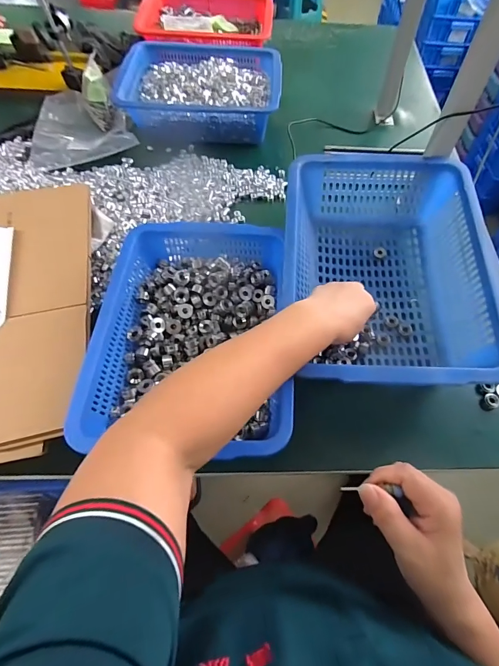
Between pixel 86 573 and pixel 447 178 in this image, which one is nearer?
pixel 86 573

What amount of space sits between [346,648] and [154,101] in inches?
34.03

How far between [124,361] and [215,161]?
1.479ft

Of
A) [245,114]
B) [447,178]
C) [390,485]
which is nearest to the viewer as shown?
[390,485]

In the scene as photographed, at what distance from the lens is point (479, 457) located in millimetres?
446

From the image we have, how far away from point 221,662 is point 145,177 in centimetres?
68.8

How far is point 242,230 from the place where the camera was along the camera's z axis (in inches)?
21.16

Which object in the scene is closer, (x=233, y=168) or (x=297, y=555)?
(x=297, y=555)

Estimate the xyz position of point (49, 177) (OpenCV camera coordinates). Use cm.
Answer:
(-35.5, -28.5, 67.8)

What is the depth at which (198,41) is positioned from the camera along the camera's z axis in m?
0.814

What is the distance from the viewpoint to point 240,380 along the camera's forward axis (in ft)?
1.028

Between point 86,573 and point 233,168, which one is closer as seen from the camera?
point 86,573

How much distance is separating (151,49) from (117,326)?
2.181ft

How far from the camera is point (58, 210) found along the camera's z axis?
59.9cm

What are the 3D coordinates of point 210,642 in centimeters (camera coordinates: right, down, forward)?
(-2.3, 19.8, 24.8)

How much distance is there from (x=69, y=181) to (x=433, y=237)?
0.644 m

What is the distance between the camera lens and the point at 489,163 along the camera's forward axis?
4.994 ft

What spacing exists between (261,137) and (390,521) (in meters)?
0.711

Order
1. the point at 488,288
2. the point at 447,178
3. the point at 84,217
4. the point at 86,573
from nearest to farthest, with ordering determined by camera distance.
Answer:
the point at 86,573, the point at 488,288, the point at 447,178, the point at 84,217

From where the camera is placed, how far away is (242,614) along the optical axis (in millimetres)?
272

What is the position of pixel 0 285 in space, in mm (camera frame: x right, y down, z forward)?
(-326, -67, 519)

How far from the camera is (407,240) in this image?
1.891 ft

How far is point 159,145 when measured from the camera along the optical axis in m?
0.731
